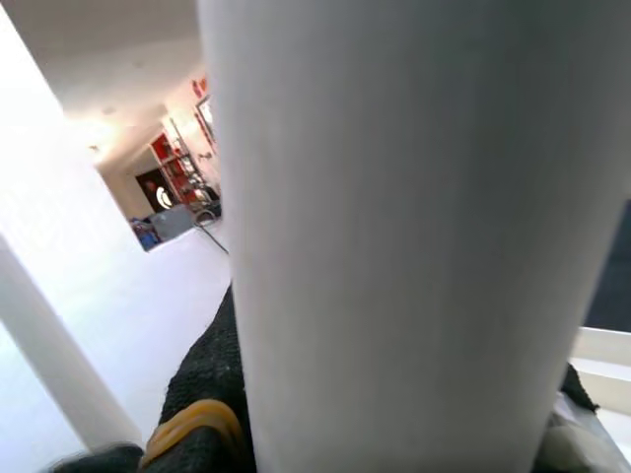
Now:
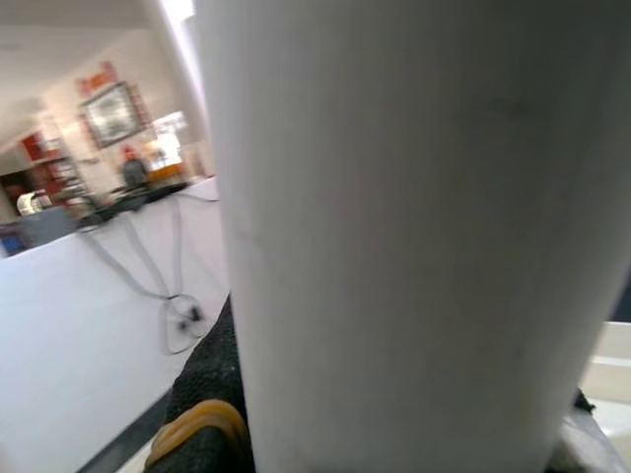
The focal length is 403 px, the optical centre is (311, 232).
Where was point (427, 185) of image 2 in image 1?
out of view
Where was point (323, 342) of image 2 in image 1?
out of view
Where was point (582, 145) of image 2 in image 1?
out of view
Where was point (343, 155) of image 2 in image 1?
out of view
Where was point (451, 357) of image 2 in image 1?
out of view
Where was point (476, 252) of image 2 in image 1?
out of view
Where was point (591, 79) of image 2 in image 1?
out of view
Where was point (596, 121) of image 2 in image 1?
out of view
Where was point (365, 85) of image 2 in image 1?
out of view
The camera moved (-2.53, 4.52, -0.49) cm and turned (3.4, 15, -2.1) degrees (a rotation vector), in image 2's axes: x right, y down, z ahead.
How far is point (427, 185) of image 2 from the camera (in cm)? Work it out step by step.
Match in image 1: out of view, so can't triangulate
Depth: about 4.2 cm
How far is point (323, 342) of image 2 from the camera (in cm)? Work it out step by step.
Match in image 1: out of view, so can't triangulate
Depth: about 5.2 cm
